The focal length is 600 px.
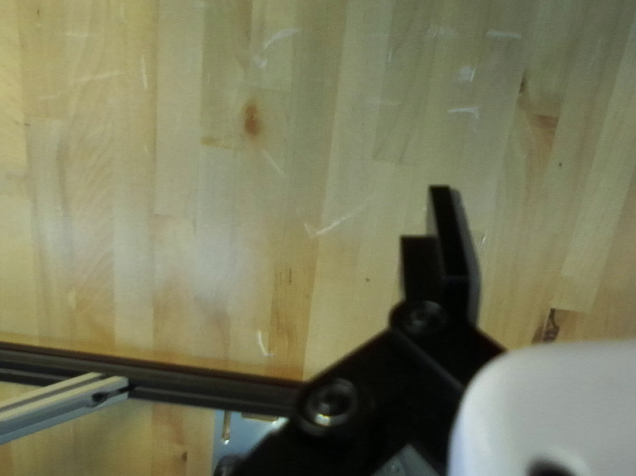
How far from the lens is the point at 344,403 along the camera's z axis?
0.10 m

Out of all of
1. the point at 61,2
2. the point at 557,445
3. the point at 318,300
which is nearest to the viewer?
the point at 557,445

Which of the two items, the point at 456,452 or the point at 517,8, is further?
the point at 517,8

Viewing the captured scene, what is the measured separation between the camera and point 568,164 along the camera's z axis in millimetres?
369

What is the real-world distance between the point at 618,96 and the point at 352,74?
0.17 metres

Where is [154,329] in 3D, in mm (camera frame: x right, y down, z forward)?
(-119, 67, 464)

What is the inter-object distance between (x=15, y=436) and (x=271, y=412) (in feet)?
0.55

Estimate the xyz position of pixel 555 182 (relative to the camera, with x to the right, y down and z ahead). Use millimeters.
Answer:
(156, -36, 375)

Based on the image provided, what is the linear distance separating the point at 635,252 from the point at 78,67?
385mm

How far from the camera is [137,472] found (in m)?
0.53

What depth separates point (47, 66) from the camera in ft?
1.29

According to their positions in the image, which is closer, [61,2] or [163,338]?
[61,2]

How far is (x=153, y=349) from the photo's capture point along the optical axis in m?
0.47

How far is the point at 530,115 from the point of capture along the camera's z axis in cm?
36.0

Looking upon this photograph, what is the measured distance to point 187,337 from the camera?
1.519 feet

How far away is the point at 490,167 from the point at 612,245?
4.03 inches

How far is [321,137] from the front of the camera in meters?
0.39

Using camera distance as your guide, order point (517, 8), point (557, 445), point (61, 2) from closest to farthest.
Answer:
1. point (557, 445)
2. point (517, 8)
3. point (61, 2)

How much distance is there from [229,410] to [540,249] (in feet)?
0.84

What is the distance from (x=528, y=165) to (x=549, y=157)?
0.047 ft

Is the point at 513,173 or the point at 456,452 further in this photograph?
the point at 513,173

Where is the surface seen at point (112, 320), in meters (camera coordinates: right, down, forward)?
(-0.150, 0.060, 0.466)

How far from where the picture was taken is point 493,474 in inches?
2.58
